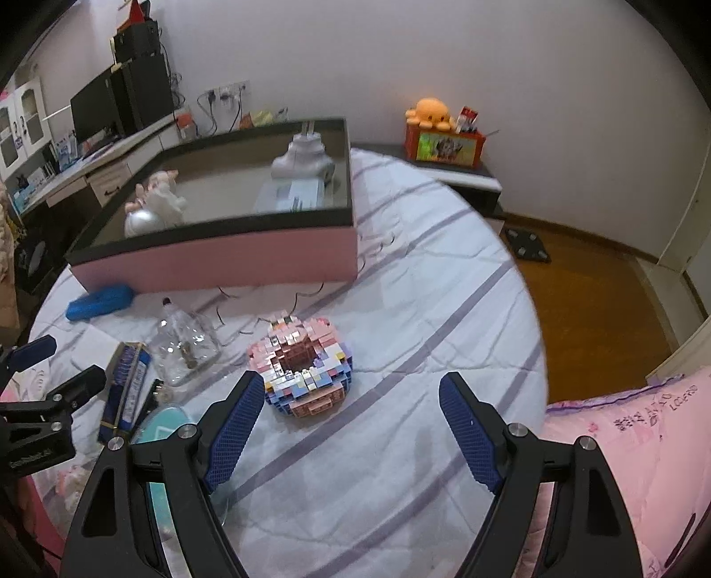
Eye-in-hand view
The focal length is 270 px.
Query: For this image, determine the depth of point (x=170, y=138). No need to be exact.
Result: 0.74 m
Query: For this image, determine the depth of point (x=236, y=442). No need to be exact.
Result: 0.08 m
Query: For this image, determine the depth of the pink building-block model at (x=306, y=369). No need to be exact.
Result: 0.11 m
